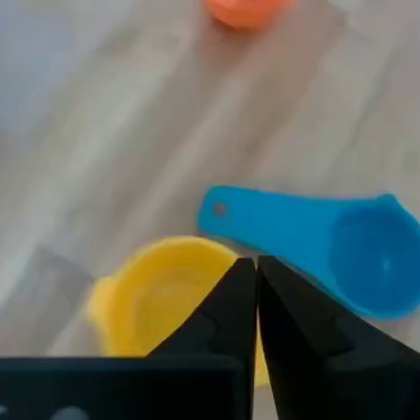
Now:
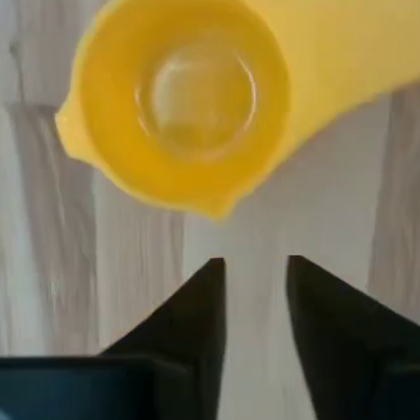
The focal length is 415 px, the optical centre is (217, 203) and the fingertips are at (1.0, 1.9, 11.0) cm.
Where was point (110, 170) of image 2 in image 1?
[111, 338]
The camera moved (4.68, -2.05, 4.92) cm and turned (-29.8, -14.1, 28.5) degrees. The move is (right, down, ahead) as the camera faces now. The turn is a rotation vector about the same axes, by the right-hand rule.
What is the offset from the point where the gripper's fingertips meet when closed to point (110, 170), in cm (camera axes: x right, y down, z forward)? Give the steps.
Match in image 1: (111, 338)
Lens distortion: small
With the camera's turn undone = (111, 338) rotated by (29.8, 14.1, -28.5) degrees = (236, 131)
Disparity in x = 236 − 110 = 126 px
Pixels from centre = 236 − 217 = 19 px
Depth = (focal length × move right − pixels from centre × move ahead) / disparity = (415 × 4.68 − 19 × 4.92) / 126 = (1942.2 − 93.48) / 126 = 1848.72 / 126 = 14.7 cm
Right of the camera = (x − centre x) × depth / focal length = (110 − 217) × 14.7 / 415 = -3.8 cm
Down from the camera = (y − centre y) × depth / focal length = (170 − 203) × 14.7 / 415 = -1.2 cm
Offset = (right, down, depth) − fingertips = (-3.8, -1.2, 14.7) − (1.0, 1.9, 11.0) = (-4.8, -3.1, 3.7) cm
Would the fingertips close on that exact spot? no
